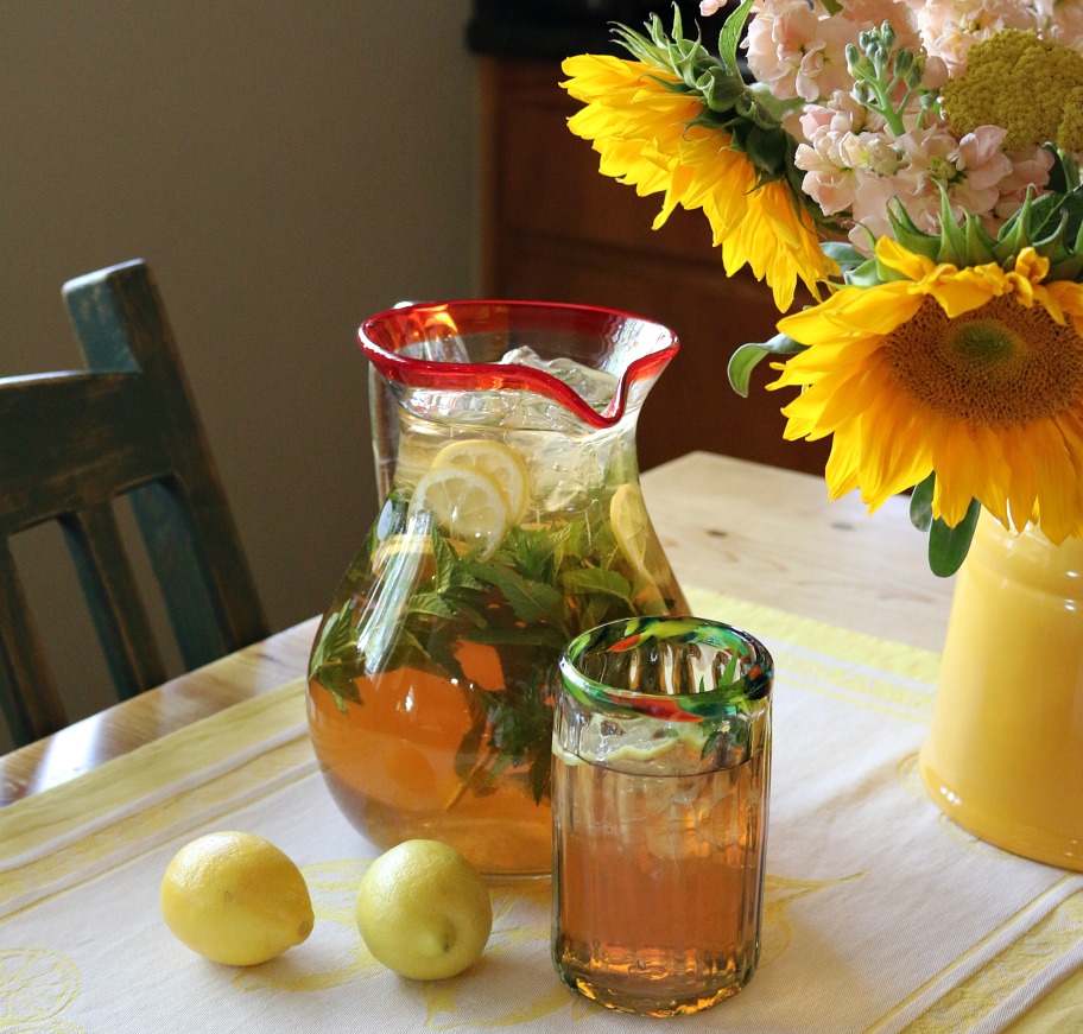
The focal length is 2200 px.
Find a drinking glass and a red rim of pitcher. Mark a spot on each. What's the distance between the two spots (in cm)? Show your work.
Drinking glass: at (659, 813), depth ~ 94.2 cm
Red rim of pitcher: at (507, 370), depth ~ 97.5 cm
Offset in the image plane ~ 20.3 cm
Depth offset = 97.5 - 94.2 = 3.3 cm
Total distance = sqrt(offset in the image plane**2 + depth offset**2) = sqrt(20.3**2 + 3.3**2) = 20.6 cm
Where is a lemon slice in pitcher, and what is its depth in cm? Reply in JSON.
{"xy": [637, 534], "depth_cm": 105.3}
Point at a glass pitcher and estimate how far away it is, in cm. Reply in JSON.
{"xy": [483, 568], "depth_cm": 100.9}
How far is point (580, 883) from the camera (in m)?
0.960
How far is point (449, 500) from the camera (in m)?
1.012
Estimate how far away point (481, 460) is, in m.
1.002
